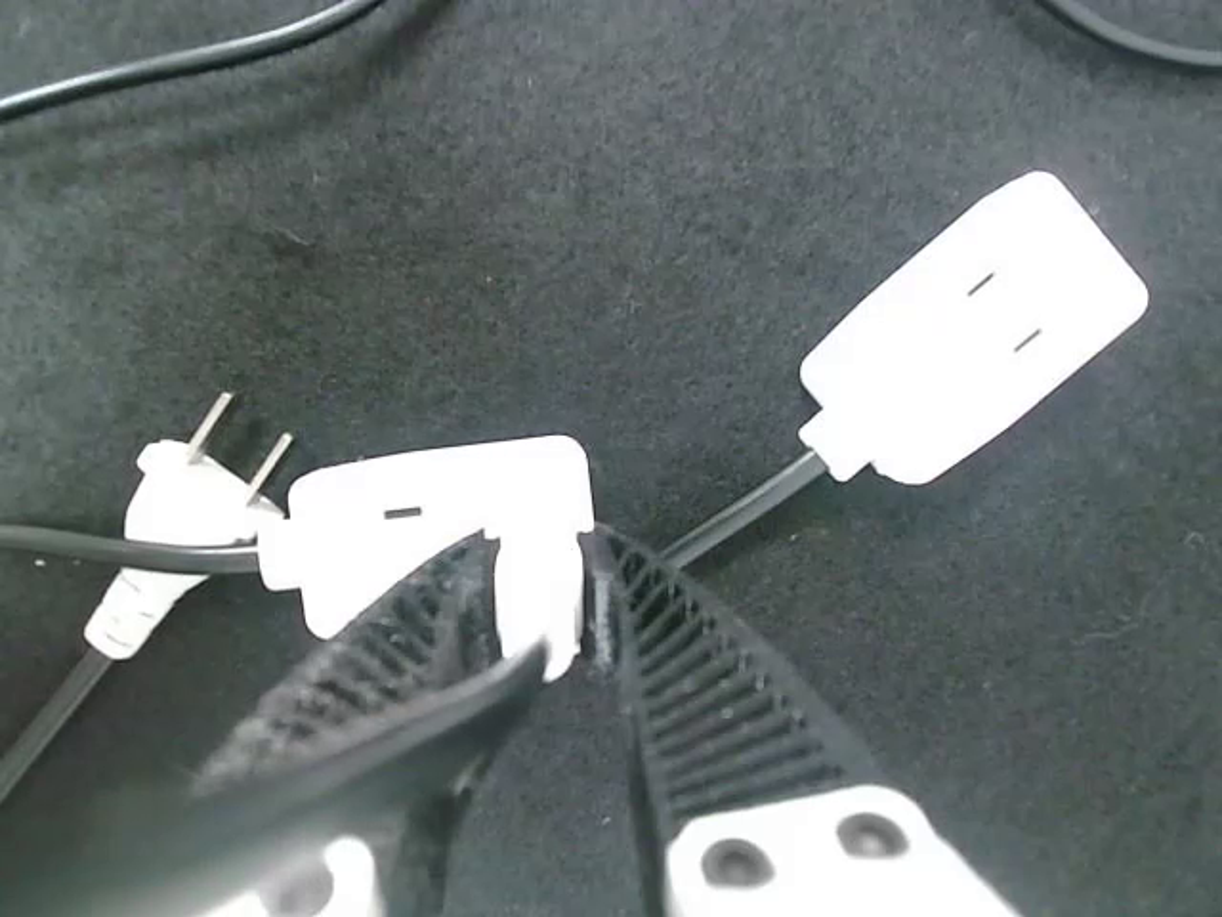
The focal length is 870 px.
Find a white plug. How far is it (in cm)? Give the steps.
Position in the image: (1003, 306)
Endpoints: (822, 457), (1098, 227)
Span in the image = √((1098 - 822)² + (457 - 227)²) = 359 px
Real span ≈ 5.5 cm
Depth = focal length · real span / span in the image = 870 · 5.5 / 359 = 13.3 cm
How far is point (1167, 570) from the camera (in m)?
0.159
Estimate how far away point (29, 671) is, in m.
0.159
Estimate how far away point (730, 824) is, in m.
0.076
